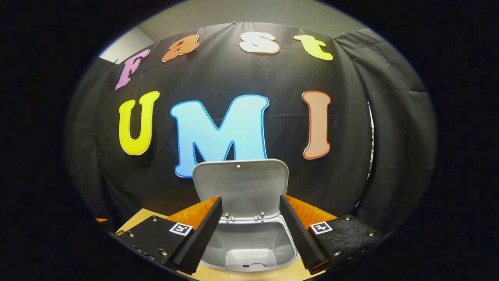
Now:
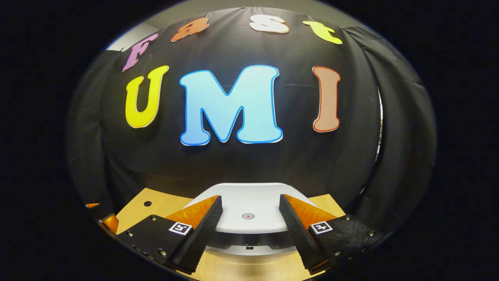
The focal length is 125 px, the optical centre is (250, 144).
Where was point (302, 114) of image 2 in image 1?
[292, 143]
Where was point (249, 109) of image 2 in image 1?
[240, 144]
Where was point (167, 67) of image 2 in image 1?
[157, 93]
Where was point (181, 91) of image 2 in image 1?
[172, 121]
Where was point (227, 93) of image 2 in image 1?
[217, 126]
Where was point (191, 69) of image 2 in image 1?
[182, 98]
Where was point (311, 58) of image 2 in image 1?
[301, 82]
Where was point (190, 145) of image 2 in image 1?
[184, 177]
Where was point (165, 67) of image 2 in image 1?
[156, 93]
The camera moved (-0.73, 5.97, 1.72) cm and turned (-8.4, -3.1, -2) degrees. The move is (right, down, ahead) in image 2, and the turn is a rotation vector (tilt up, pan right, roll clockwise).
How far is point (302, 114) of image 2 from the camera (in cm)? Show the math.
Match in image 1: (292, 143)
Lens distortion: too large to triangulate
Depth by eye ≈ 39.8 cm
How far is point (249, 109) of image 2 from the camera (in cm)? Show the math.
Match in image 1: (240, 144)
Lens distortion: too large to triangulate
Depth by eye ≈ 37.4 cm
